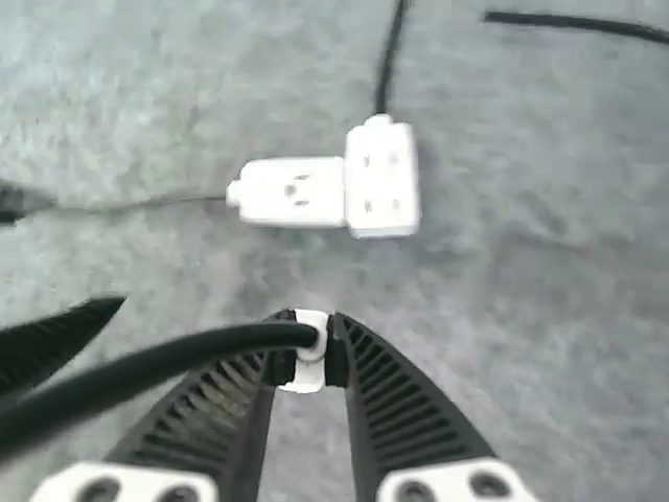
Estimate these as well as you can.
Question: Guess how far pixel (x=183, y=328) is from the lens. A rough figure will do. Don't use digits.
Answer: nine inches

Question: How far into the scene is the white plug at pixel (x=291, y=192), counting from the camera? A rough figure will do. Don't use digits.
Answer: eight inches

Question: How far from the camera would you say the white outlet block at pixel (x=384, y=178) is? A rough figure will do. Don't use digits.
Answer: eight inches

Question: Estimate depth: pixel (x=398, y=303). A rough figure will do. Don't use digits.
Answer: nine inches

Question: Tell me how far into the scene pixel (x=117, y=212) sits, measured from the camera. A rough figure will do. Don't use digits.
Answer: ten inches

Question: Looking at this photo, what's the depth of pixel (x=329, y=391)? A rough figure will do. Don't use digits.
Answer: nine inches

